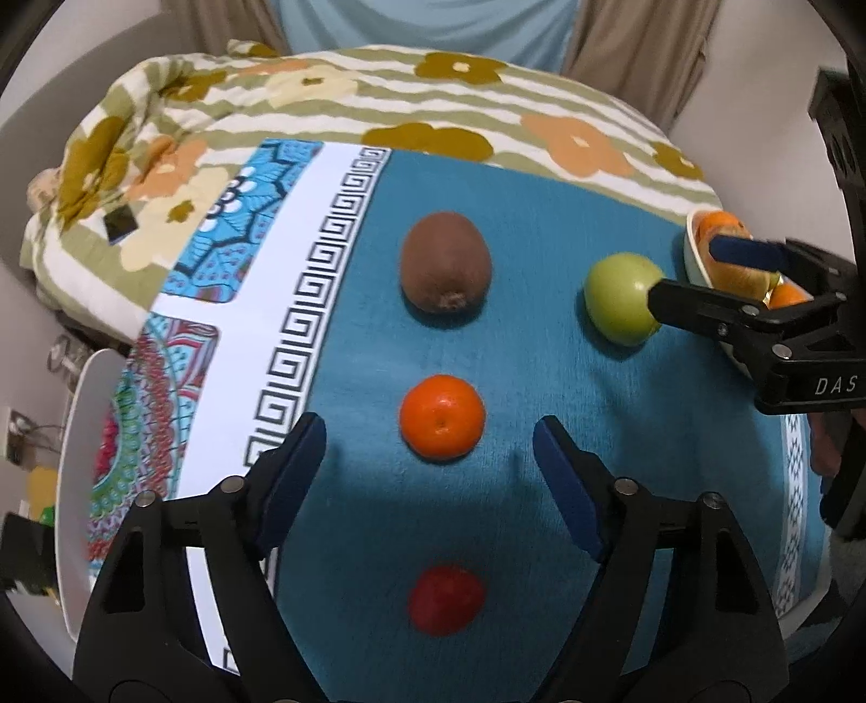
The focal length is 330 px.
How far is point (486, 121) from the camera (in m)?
0.626
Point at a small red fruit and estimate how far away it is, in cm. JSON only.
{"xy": [446, 599], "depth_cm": 9.9}
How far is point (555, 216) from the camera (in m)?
0.239
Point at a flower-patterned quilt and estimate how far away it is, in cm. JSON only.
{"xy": [464, 106], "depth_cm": 65.9}
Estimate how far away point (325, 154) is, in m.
0.251
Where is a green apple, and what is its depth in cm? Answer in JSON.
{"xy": [617, 284], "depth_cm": 15.7}
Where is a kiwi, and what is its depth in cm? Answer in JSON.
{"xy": [446, 269], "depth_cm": 16.0}
